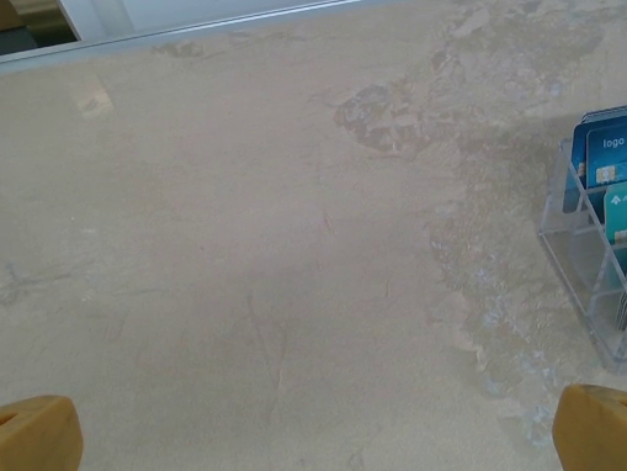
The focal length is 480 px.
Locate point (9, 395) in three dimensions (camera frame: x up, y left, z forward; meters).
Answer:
(-0.096, 0.184, 0.285)

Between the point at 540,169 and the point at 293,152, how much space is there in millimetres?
180

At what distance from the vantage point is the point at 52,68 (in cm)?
46.1

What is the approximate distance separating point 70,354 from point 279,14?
1.196 feet

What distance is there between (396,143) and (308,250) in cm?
11.4

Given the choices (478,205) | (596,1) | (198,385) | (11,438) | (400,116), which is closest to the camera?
(11,438)

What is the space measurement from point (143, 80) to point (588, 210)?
376 mm

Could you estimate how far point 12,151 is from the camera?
1.318 ft

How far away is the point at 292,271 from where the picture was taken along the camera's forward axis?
315 mm

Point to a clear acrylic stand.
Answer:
[584,264]

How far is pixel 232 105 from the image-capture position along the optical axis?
408 millimetres

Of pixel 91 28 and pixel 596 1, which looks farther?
pixel 91 28

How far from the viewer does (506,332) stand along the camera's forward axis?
28.1 cm

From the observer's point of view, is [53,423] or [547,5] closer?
[53,423]

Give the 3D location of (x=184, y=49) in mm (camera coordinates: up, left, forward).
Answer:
(178, 124, 457)

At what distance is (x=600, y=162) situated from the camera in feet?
0.874

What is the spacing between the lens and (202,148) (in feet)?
1.256

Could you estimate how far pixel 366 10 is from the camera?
46.6 centimetres
